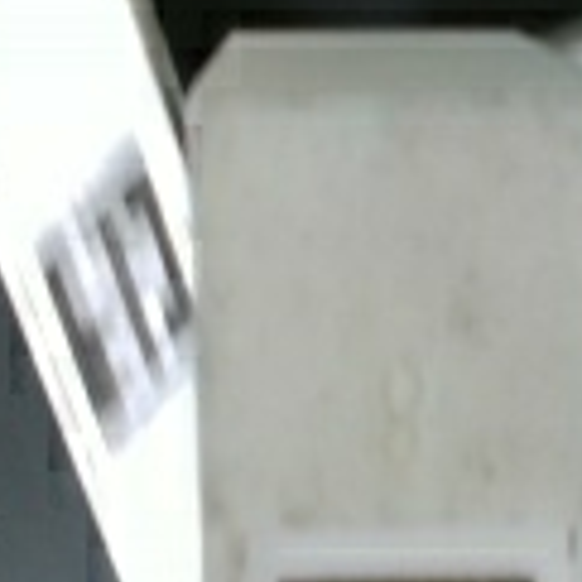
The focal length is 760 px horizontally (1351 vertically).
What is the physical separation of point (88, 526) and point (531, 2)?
10.9 cm

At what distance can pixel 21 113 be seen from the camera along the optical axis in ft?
0.402

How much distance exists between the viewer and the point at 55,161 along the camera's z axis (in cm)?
12.3

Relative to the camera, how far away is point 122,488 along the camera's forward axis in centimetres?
13.0

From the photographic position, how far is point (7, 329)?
6.09 inches

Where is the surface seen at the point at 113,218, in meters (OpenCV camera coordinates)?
(-0.029, -0.006, 0.124)

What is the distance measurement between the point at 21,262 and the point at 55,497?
0.142 ft

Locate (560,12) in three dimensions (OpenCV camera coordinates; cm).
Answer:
(5.4, -3.2, 15.3)

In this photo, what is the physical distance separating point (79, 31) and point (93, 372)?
1.22 inches

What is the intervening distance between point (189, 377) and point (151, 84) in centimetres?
2.8

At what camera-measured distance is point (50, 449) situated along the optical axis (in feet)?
0.516

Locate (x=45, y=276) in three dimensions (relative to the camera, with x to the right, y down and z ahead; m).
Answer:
(-0.040, -0.001, 0.125)

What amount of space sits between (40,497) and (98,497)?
0.034 m

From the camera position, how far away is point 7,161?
0.123m

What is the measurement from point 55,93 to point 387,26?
6.5 centimetres

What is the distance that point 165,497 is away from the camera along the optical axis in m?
0.130

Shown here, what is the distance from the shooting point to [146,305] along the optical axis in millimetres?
126

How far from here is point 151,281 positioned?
0.126 metres
